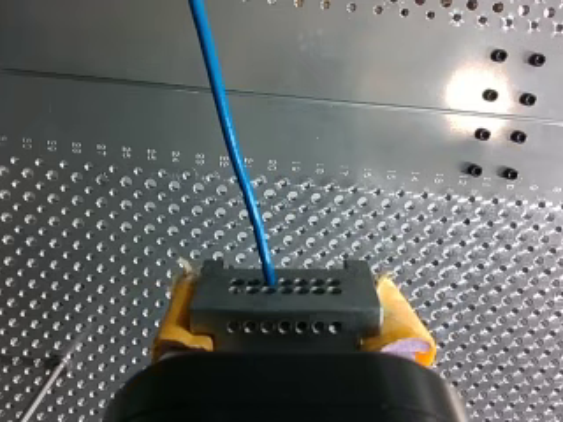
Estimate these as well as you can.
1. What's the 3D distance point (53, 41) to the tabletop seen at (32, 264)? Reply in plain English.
Estimated: 7.5 inches.
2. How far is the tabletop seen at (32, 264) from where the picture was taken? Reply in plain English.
Approximately 18.3 inches.
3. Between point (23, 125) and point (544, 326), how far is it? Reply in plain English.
Just about 19.1 inches.
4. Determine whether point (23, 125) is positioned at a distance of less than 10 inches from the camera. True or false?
false
